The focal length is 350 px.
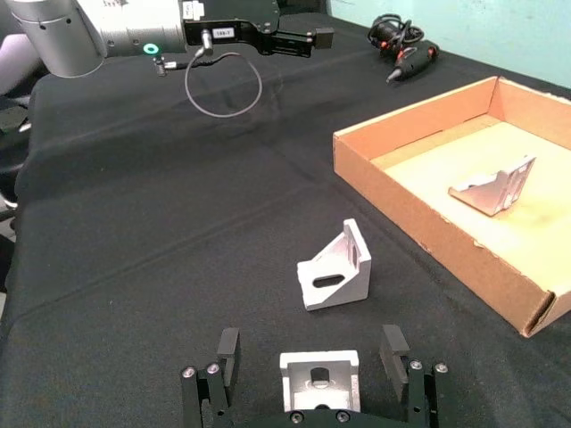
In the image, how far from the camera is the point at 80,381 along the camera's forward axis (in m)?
0.204

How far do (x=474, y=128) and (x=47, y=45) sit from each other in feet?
1.396

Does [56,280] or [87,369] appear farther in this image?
[56,280]

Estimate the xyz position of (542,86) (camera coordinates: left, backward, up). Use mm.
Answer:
(-314, -424, 156)

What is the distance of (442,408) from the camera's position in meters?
0.117

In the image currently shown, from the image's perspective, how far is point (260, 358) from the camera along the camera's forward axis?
20.4 cm

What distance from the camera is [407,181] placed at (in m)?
0.310

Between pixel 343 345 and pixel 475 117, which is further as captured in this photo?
pixel 475 117

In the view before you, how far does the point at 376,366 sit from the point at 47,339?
209 millimetres

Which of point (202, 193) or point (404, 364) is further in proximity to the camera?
point (202, 193)

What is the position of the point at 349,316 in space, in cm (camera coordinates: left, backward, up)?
(-4.0, -21.8, -6.4)

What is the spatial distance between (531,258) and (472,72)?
13.27 inches

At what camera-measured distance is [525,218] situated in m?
0.265

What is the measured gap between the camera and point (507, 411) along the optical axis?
171 millimetres

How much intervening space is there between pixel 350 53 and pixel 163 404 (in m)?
0.563

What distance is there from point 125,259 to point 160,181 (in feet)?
0.335

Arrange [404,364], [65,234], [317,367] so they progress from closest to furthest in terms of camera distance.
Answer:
[404,364]
[317,367]
[65,234]

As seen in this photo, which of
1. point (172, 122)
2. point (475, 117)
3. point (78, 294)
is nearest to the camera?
point (78, 294)

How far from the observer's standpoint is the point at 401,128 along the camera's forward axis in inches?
13.26

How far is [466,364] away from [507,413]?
27 mm

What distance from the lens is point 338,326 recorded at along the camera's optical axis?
21.4cm

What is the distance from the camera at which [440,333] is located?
0.204 meters

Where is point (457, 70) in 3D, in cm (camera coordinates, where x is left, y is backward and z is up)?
(-24.0, -48.4, 20.0)
